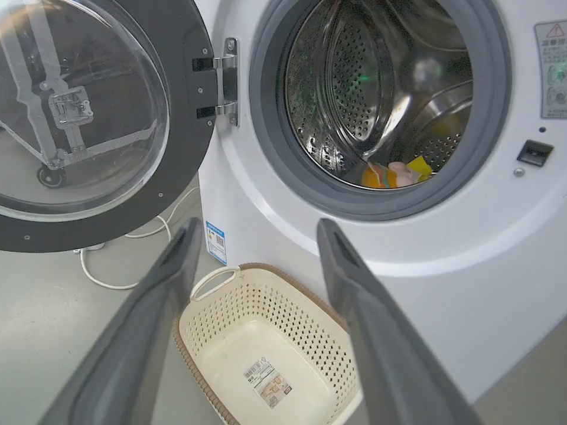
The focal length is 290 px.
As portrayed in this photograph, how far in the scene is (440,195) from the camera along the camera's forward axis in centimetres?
36.4

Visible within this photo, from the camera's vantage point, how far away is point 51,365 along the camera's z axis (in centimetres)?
52.5

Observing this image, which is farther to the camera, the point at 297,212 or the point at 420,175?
the point at 420,175

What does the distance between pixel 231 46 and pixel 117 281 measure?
0.628 meters

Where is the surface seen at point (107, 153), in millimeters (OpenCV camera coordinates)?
(-224, -75, 344)

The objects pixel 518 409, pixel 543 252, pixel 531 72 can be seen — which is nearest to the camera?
pixel 531 72

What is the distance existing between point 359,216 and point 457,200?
0.426 ft

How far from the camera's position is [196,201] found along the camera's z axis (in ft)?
3.412

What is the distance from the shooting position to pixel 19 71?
26.0 cm

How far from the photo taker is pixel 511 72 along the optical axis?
0.914ft

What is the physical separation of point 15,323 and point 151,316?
2.678ft

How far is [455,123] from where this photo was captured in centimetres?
65.0

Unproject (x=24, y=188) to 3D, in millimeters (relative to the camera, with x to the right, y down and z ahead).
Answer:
(-314, -29, 311)

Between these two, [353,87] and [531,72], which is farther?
[353,87]

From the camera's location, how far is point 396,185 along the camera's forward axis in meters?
0.599

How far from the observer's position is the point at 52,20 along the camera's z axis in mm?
254

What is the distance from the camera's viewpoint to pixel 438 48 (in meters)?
0.615

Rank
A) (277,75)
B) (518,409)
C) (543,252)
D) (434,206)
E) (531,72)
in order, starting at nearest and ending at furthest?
1. (531,72)
2. (543,252)
3. (434,206)
4. (277,75)
5. (518,409)

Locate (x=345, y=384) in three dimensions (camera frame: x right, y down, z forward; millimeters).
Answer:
(105, 297, 507)

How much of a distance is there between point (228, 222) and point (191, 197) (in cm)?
47.4

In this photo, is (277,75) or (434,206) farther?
(277,75)

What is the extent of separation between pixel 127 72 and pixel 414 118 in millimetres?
624

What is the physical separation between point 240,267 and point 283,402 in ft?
0.844
